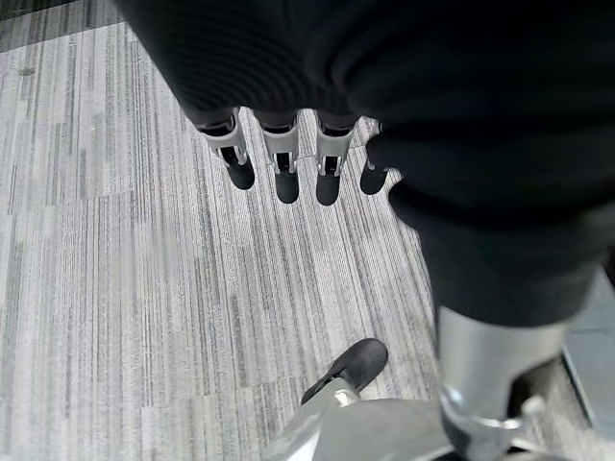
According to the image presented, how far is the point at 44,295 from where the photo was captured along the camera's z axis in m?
0.569

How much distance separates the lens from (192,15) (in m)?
0.069

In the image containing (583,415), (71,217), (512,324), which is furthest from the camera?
(71,217)

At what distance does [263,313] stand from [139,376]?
239 mm

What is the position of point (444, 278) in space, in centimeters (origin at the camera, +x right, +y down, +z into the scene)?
(2.8, 0.6, 6.6)

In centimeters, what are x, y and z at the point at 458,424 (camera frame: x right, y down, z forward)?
(3.9, 4.7, 8.0)

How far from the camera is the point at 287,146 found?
158 mm

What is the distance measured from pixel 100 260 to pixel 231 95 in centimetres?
63.3

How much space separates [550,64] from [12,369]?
798 mm

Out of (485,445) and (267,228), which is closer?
(485,445)

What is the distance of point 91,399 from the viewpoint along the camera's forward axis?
0.524 meters

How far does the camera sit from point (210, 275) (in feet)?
1.869

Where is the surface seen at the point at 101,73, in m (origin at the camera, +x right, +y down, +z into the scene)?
(-0.476, -0.393, 0.676)

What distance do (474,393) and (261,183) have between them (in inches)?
22.66

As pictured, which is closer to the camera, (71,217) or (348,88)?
(348,88)

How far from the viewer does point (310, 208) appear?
1.933 feet

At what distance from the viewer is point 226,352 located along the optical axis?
1.758ft

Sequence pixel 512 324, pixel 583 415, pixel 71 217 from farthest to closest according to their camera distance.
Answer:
pixel 71 217 → pixel 583 415 → pixel 512 324

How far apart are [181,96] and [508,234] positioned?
9.4cm

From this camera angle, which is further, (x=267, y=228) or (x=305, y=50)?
(x=267, y=228)

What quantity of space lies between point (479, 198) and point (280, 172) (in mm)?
141

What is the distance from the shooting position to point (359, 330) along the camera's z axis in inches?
20.93

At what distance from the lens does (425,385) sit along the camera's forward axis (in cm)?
50.2
